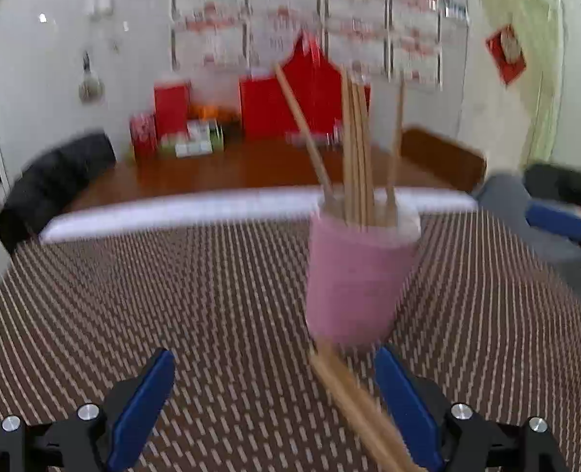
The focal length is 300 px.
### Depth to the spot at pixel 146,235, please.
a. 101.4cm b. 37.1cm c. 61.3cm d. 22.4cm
b

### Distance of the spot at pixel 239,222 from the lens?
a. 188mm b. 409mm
b

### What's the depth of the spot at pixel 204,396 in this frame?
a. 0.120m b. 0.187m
b

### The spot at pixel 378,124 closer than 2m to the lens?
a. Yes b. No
a

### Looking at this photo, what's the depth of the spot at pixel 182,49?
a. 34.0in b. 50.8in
a

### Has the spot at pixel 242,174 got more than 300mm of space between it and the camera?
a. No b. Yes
b

